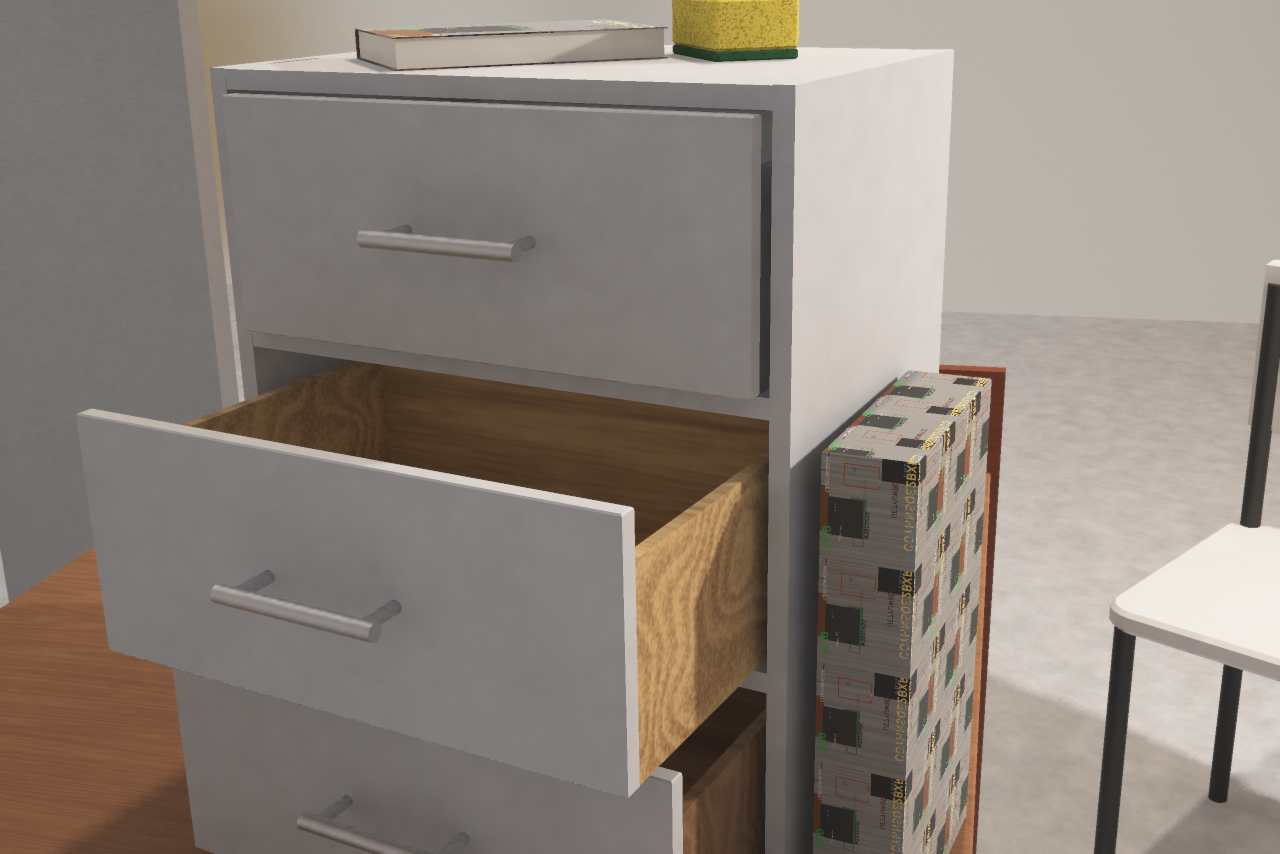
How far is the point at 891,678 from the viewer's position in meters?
0.838

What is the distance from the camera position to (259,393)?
3.300ft

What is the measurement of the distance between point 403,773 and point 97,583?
702 mm

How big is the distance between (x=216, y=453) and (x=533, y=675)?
22.2cm

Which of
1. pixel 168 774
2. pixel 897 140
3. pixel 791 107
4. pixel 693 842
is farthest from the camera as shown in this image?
pixel 168 774

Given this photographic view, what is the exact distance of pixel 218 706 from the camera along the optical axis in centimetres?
94.8

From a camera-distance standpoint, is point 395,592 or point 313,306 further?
point 313,306

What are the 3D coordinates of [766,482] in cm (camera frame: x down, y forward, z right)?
(3.2, 85.0, 7.3)

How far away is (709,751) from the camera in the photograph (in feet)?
3.627

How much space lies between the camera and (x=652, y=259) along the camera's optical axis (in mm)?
813

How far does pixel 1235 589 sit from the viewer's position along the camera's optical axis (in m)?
1.953

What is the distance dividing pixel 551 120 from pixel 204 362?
1.364 meters

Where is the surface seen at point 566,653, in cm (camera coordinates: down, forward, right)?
(11.3, 73.3, -3.7)

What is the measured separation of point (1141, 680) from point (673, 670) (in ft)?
6.988

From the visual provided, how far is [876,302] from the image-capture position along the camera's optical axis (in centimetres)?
91.1

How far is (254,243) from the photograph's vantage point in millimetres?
952
